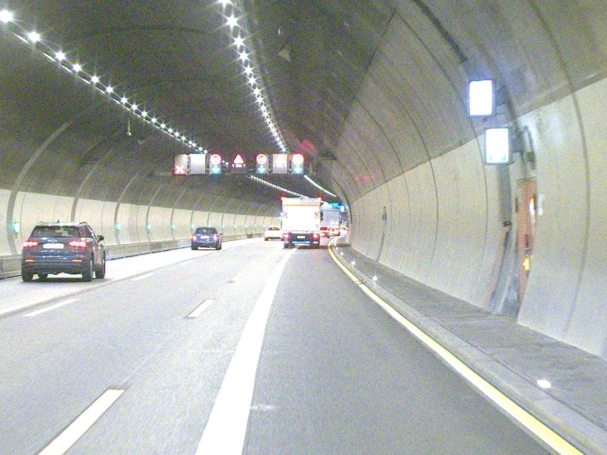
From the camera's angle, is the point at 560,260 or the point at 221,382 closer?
the point at 221,382

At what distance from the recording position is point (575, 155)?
2133 centimetres

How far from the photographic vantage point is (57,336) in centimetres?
2085

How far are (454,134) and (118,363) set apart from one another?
63.0 feet

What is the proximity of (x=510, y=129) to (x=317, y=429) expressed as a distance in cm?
1478

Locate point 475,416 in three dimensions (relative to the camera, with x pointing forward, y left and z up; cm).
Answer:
(1341, -141, -153)

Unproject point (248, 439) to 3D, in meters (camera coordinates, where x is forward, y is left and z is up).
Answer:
(11.46, 0.39, -1.48)

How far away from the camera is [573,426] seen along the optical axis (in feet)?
40.6

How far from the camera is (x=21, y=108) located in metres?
62.6

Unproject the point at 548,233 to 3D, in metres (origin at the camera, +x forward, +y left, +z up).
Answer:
(23.60, -3.52, -0.08)

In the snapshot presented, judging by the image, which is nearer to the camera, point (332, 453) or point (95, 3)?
point (332, 453)

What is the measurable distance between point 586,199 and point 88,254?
2201 cm

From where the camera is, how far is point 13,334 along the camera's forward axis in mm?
20744

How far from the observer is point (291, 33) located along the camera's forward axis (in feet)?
158

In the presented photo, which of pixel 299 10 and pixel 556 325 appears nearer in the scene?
pixel 556 325

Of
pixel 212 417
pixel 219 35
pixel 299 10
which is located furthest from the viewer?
pixel 219 35

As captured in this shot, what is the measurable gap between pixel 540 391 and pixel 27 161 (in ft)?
194

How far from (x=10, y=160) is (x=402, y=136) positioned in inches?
977

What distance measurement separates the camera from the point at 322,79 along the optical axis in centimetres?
5715

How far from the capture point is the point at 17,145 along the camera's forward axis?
6798 cm

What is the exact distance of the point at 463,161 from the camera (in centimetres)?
3537

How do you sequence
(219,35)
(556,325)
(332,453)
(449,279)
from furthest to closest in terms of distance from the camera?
(219,35) > (449,279) > (556,325) > (332,453)

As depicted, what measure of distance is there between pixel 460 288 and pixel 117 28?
2478 centimetres
